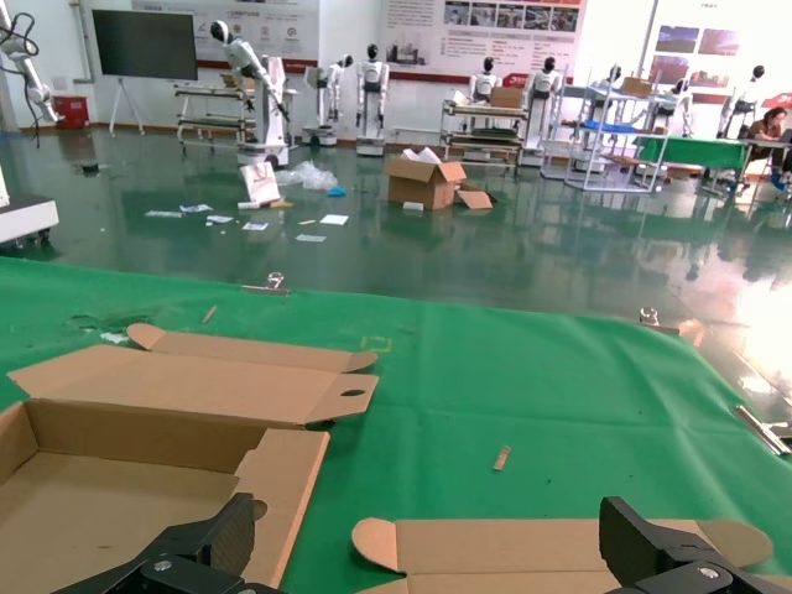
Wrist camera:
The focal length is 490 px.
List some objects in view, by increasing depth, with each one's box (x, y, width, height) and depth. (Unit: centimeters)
- brown cardboard box: [353, 519, 419, 75], 34.2 cm
- brown cardboard box: [0, 398, 329, 196], 37.5 cm
- open cardboard box: [0, 324, 376, 270], 40.4 cm
- metal binder clip: [243, 272, 48, 24], 79.7 cm
- brown cardboard box: [386, 157, 81, 52], 394.9 cm
- clear plastic bag: [276, 161, 62, 30], 462.2 cm
- brown cardboard box: [621, 77, 31, 21], 488.3 cm
- white humanoid robot: [210, 21, 78, 146], 494.4 cm
- white humanoid robot: [630, 78, 63, 59], 497.6 cm
- white humanoid robot: [717, 66, 48, 73], 509.7 cm
- white humanoid robot: [521, 57, 41, 109], 539.1 cm
- black display screen: [93, 10, 105, 70], 543.9 cm
- brown cardboard box: [490, 87, 33, 22], 544.0 cm
- white humanoid robot: [469, 57, 33, 46], 547.6 cm
- white humanoid robot: [356, 45, 34, 111], 548.3 cm
- red box: [53, 95, 36, 35], 556.7 cm
- white humanoid robot: [302, 54, 52, 92], 560.8 cm

